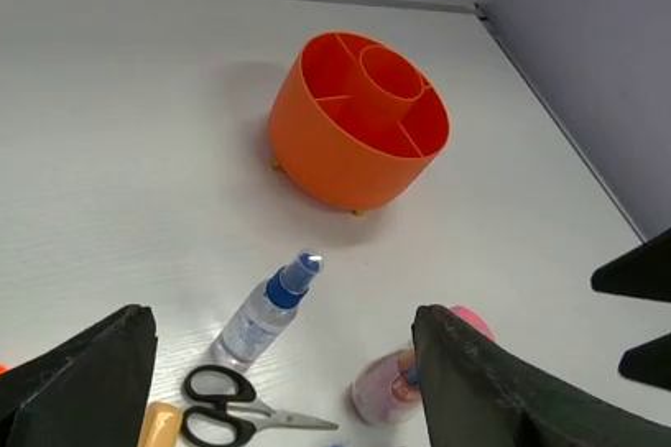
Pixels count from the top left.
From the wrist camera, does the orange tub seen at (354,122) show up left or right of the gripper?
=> right
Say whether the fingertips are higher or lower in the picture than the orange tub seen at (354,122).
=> lower
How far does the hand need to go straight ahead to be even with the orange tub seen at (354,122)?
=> 34.4 centimeters
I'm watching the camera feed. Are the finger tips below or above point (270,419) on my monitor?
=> above
